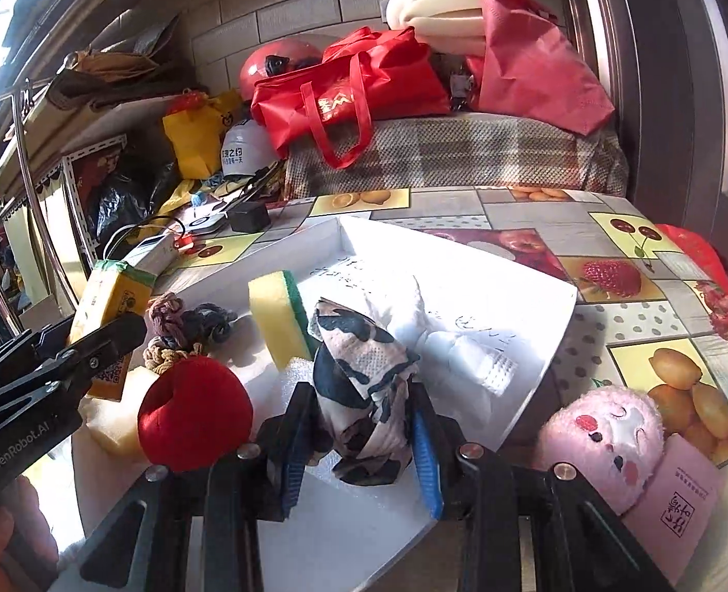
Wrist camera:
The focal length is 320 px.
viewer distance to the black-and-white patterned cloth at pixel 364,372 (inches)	4.0
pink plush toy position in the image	601,440
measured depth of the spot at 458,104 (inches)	24.9
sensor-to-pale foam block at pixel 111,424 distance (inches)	5.6
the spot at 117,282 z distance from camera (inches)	4.9
